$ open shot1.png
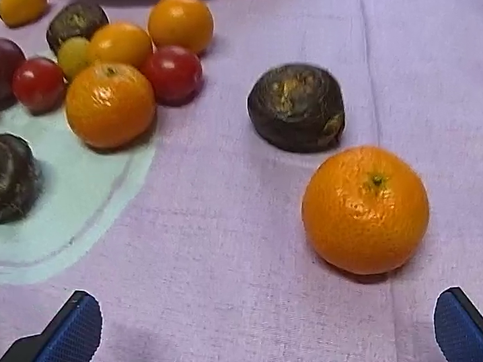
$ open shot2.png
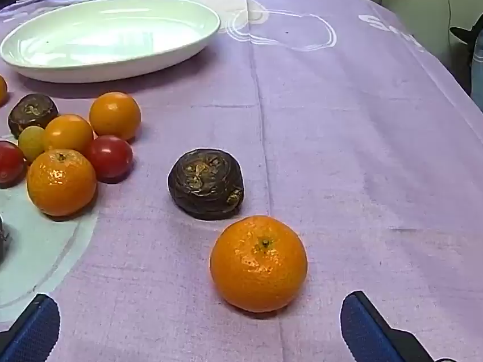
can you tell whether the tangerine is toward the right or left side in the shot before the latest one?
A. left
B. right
B.
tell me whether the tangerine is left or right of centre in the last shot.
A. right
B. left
B.
